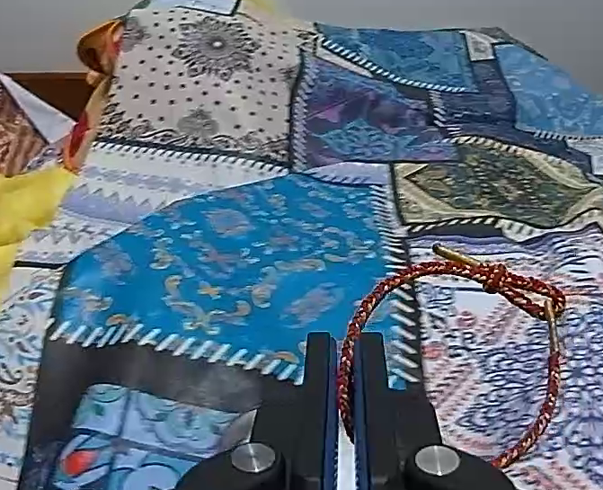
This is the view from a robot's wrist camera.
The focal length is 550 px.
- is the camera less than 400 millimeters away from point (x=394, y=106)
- No.
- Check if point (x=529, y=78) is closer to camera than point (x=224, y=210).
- No.
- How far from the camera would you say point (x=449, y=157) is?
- 556 millimeters.
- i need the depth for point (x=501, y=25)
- 1493 millimeters.
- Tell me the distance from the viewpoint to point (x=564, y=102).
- 761 millimeters.
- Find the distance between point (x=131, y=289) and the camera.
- 320 millimeters.
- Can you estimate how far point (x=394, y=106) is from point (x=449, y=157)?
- 187 millimeters.
